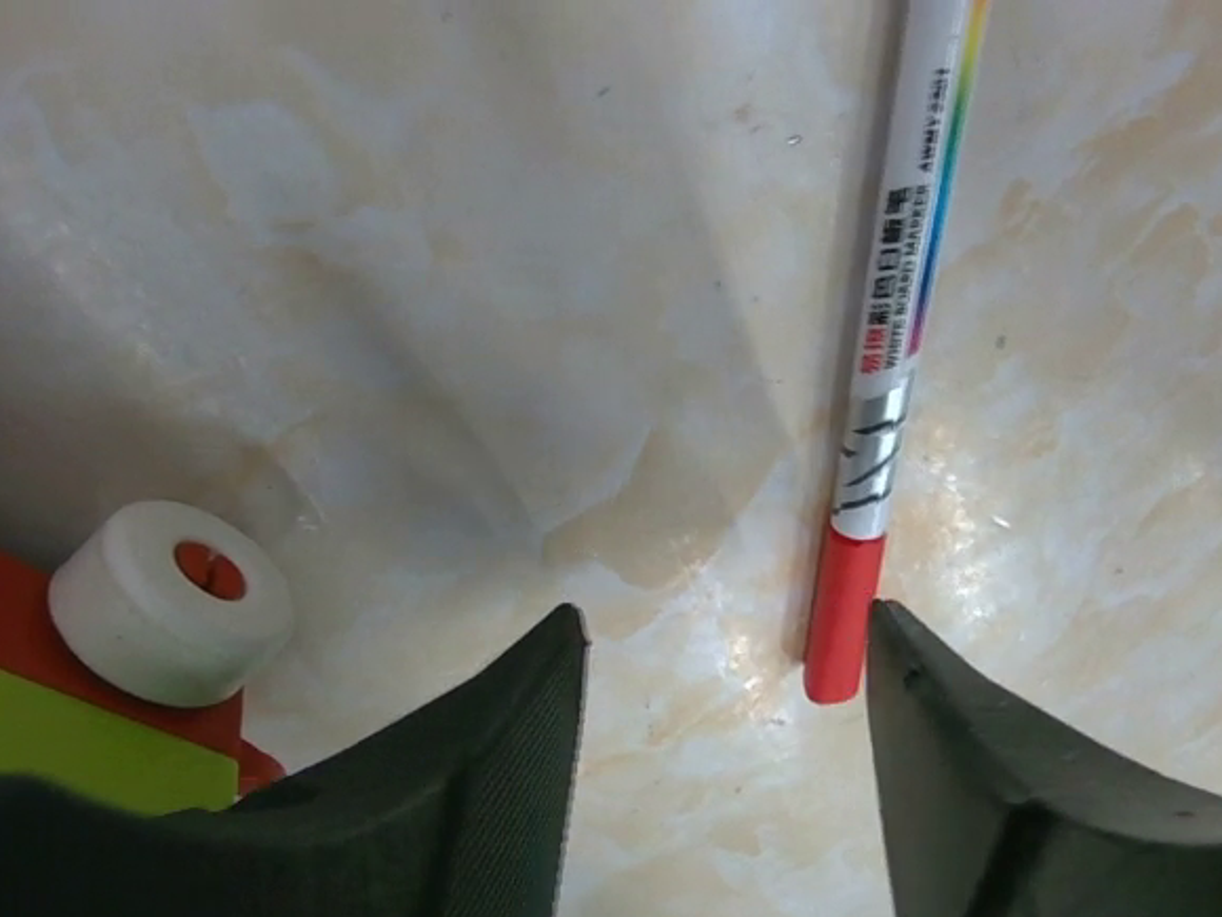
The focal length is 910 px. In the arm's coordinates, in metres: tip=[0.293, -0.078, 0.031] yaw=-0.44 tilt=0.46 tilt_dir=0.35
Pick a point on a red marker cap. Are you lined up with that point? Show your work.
Red marker cap: pixel (852, 559)
Spot straight below the gripper: (687, 552)
Gap right in the picture ~ 0.030 m
Gap up in the picture ~ -0.003 m
Picture right, in the arm's axes = (cos(yaw), sin(yaw)) = (cos(-0.44), sin(-0.44)) = (0.905, -0.426)
Picture up, in the arm's axes = (-sin(yaw), cos(yaw)) = (0.426, 0.905)
Move = gap right * picture right + gap up * picture up = 0.030 * (0.905, -0.426) + (-0.003) * (0.426, 0.905) = (0.026, -0.015) m
Target = tip + move = (0.293, -0.078) + (0.026, -0.015) = (0.319, -0.093) m
Length of the move = sqrt(0.026**2 + (-0.015)**2) = 0.030 m
Lined up (within 0.02 m)? 0.030 >= 0.02, so no
